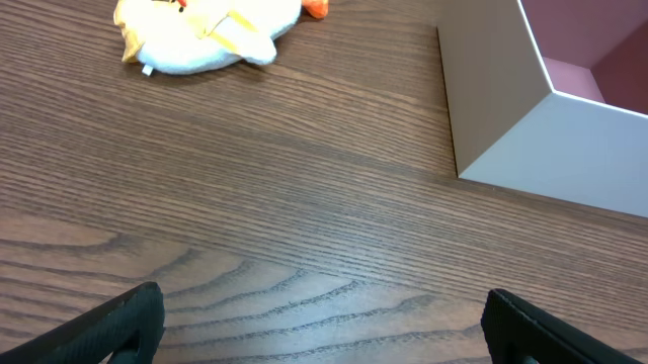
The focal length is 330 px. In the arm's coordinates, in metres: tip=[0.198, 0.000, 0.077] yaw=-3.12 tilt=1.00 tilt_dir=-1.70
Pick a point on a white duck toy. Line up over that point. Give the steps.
White duck toy: pixel (187, 35)
Spot straight below the gripper: (284, 330)
Error right in the picture ≈ -0.080 m
Error up in the picture ≈ 0.171 m
Picture right, in the arm's axes = (cos(yaw), sin(yaw)) = (cos(-3.12), sin(-3.12)) = (-1.000, -0.022)
Picture up, in the arm's axes = (-sin(yaw), cos(yaw)) = (0.022, -1.000)
Move = error right × picture right + error up × picture up = -0.080 × (-1.000, -0.022) + 0.171 × (0.022, -1.000) = (0.084, -0.169) m
Goal = tip + move = (0.198, 0.000) + (0.084, -0.169) = (0.282, -0.169) m
Distance to move = √(0.084² + (-0.169)²) = 0.189 m
Already lined up (within 0.02 m)? 0.189 ≥ 0.02, so no
